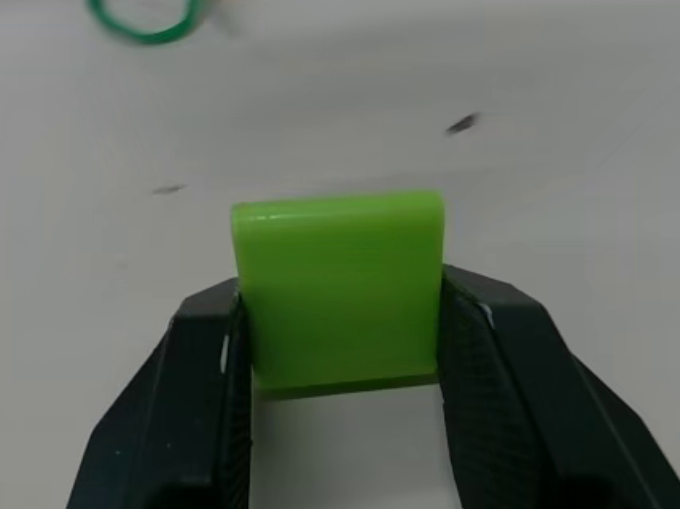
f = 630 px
Question: is the spot at pixel x=281, y=420 more distant from the lens than the spot at pixel x=497, y=398
Answer: Yes

Question: How much distance separates the camera from the spot at pixel x=174, y=38 in inches?
Answer: 6.0

Question: Is the spot at pixel x=475, y=388 less than 1 inch out from the lens?
Answer: No

Question: i need the depth for the block at x=338, y=290
Give it in inches.
Answer: 3.5

